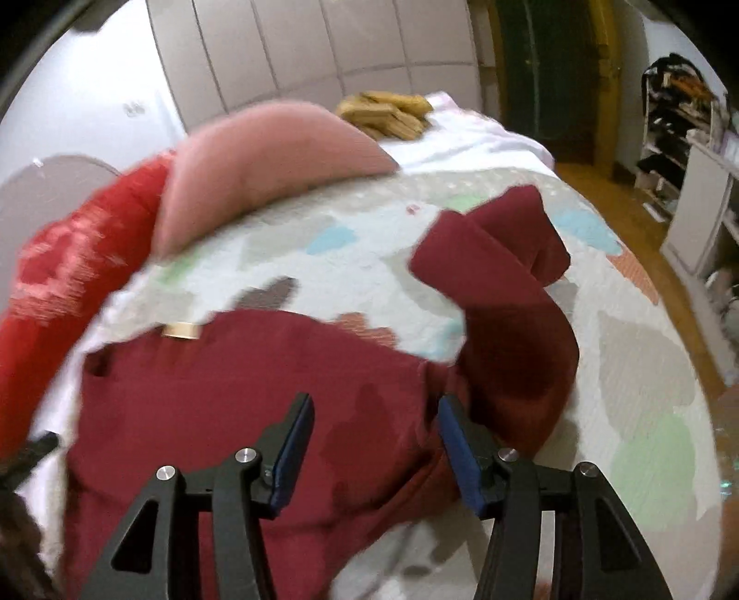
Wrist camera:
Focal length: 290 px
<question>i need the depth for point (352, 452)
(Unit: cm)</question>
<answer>15.2</answer>
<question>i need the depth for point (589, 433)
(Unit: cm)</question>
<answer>13.0</answer>
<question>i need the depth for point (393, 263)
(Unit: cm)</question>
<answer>25.9</answer>
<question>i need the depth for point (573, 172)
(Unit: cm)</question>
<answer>147.7</answer>
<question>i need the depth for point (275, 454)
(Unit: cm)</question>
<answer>7.6</answer>
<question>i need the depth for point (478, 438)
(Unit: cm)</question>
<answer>8.2</answer>
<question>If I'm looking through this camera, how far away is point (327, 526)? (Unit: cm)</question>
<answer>12.6</answer>
